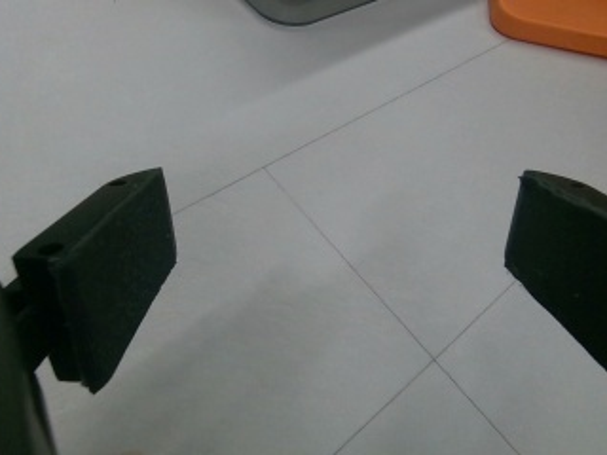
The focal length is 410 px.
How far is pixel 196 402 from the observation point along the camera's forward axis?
117 mm

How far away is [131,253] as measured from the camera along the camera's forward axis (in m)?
0.080

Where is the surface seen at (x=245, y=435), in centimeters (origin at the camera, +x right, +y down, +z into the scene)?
(-1.6, 5.7, 11.3)

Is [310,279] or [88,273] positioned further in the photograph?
[310,279]

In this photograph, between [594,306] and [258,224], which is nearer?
[594,306]

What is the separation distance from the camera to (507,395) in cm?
12.6

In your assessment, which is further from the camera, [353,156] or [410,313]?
[353,156]

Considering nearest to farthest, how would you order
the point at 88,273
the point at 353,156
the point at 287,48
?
the point at 88,273, the point at 353,156, the point at 287,48

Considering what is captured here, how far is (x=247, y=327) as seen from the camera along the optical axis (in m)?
0.129

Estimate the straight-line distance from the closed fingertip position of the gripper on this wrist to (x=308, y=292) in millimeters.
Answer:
40

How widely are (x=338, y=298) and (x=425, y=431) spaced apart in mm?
47

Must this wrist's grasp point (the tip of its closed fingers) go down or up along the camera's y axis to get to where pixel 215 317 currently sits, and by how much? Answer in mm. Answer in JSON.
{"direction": "down", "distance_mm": 33}

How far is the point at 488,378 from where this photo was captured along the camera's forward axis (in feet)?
0.421

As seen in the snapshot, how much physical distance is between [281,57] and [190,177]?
0.082 m

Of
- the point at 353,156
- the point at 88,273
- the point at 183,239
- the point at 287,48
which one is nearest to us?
the point at 88,273

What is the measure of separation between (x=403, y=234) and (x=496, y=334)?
47mm

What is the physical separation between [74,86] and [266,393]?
149 mm

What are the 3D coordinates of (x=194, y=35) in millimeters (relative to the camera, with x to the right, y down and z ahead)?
(-53, -94, 201)

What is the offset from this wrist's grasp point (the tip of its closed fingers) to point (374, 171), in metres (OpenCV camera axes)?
(0.022, -0.018, 0.061)

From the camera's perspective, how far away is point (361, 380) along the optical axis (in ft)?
0.408

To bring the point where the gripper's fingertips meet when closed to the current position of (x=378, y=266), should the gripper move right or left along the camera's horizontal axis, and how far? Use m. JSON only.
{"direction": "right", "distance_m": 0.019}

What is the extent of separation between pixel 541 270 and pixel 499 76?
162mm

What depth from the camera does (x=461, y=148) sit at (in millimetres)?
180

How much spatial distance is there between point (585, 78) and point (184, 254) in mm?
226

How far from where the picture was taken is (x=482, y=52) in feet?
0.721

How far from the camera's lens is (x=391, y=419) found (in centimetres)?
11.9

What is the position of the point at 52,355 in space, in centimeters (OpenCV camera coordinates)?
(-4.2, 2.2, 7.0)
